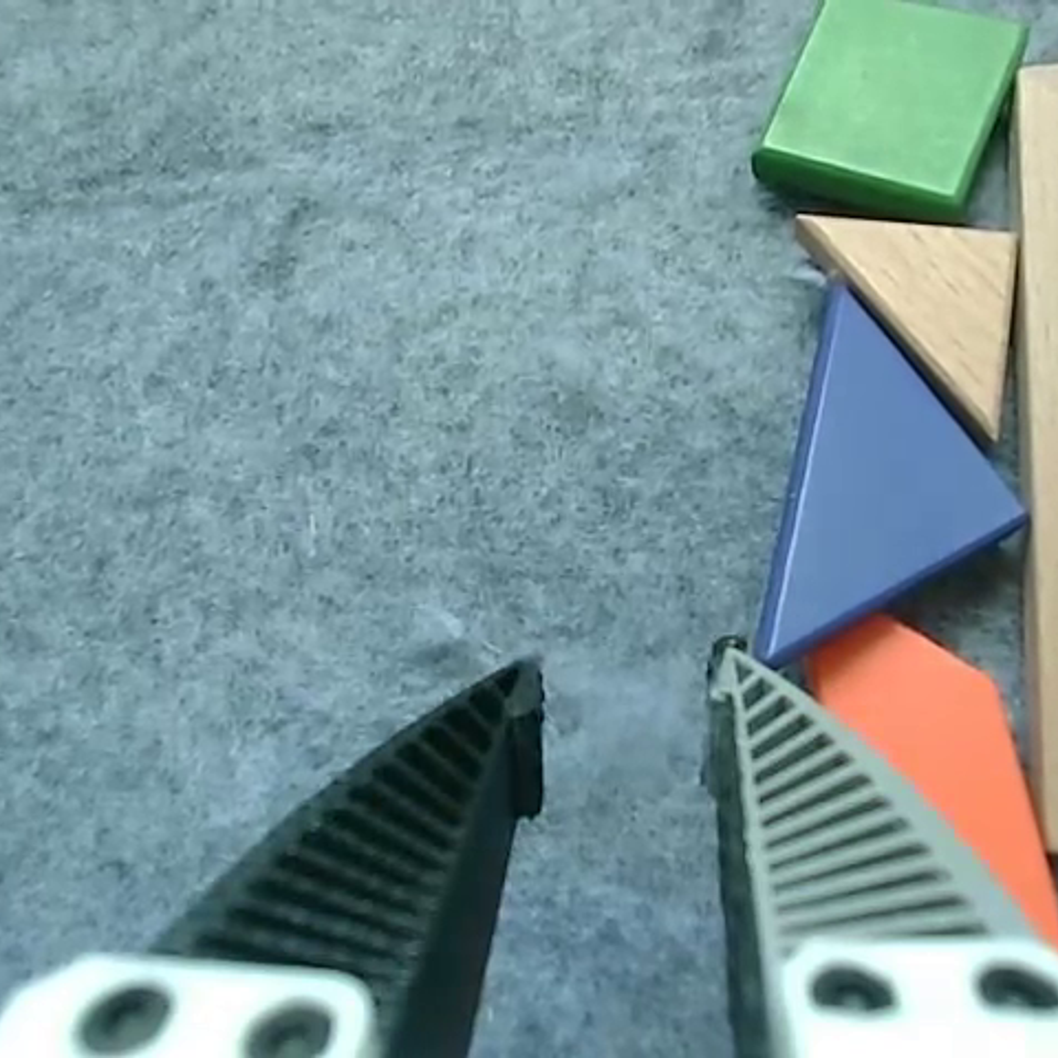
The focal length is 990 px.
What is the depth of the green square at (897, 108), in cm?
16.3
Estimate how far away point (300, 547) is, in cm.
17.2
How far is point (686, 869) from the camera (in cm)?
14.8
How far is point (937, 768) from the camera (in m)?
0.135
